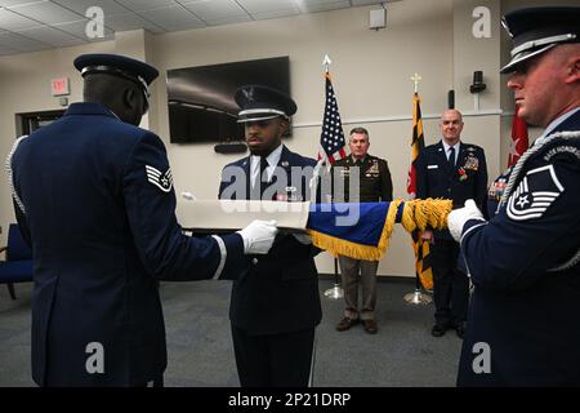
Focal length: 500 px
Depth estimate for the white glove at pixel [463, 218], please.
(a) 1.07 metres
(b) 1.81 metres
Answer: (b)
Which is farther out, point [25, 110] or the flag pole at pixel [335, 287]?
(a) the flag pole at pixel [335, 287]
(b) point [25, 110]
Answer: (b)
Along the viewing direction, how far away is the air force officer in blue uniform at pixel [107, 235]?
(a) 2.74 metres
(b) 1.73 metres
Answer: (b)
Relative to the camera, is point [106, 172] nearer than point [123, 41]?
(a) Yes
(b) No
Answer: (a)
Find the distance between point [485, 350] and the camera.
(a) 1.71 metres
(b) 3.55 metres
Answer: (a)
